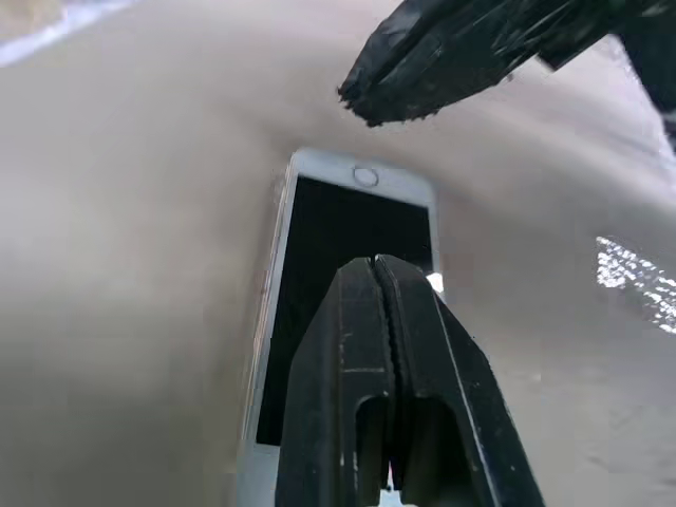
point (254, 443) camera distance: 98 mm
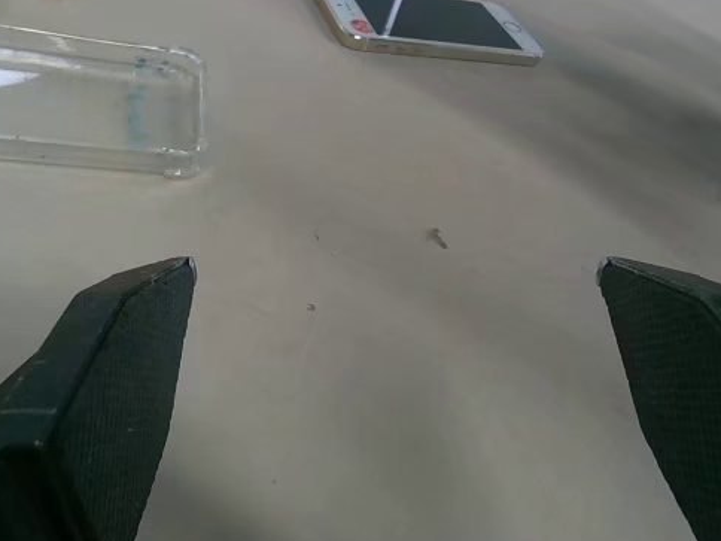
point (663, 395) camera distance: 84 mm
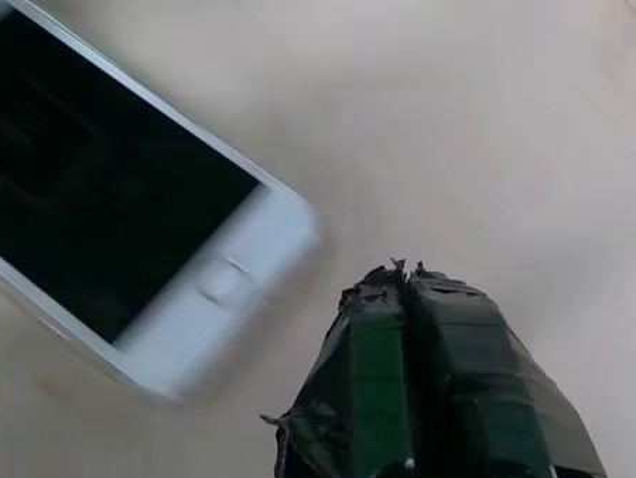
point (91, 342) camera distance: 123 mm
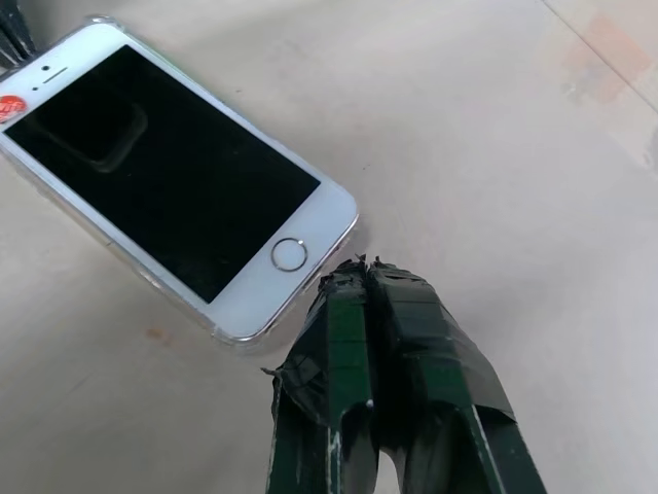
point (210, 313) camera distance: 114 mm
